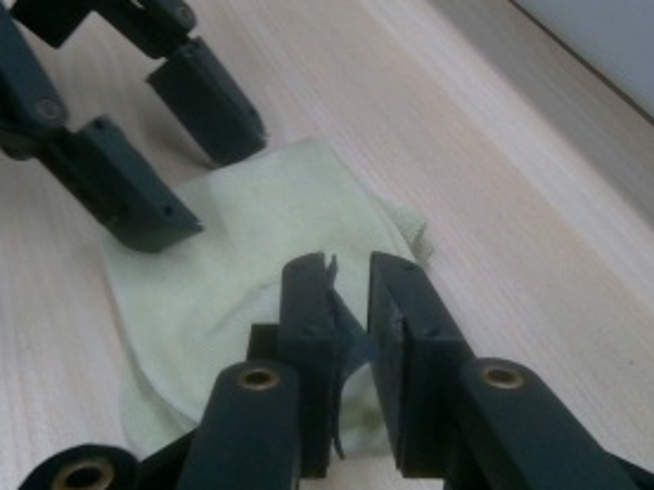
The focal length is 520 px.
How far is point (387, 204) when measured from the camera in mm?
173

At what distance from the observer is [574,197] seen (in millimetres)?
177

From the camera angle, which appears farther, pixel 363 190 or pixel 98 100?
pixel 98 100

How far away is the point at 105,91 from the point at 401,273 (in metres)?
0.174

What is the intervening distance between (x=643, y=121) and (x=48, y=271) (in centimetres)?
21.6

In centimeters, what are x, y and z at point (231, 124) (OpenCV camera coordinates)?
(-3.2, -4.1, 17.3)

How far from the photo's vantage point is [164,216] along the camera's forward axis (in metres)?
0.146

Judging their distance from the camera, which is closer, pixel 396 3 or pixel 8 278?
pixel 8 278

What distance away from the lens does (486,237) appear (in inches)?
6.68

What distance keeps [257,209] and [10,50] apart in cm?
7.9

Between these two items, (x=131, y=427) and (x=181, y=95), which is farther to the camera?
(x=181, y=95)

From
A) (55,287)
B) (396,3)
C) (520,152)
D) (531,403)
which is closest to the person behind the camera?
(531,403)

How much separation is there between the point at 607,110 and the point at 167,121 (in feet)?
0.548

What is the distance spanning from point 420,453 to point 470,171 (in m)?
0.130

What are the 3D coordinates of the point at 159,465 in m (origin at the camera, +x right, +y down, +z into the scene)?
(-0.020, 0.026, 0.058)

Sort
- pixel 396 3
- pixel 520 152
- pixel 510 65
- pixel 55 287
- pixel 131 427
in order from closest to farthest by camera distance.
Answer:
pixel 131 427 → pixel 55 287 → pixel 520 152 → pixel 510 65 → pixel 396 3

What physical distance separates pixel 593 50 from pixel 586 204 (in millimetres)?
65

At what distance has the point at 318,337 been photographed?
0.071 metres

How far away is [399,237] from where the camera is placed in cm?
15.1

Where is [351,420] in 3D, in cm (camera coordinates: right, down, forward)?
(0.5, 3.7, 10.8)

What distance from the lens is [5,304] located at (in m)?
0.158

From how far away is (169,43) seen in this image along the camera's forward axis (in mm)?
165

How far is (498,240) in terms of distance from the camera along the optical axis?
0.555ft
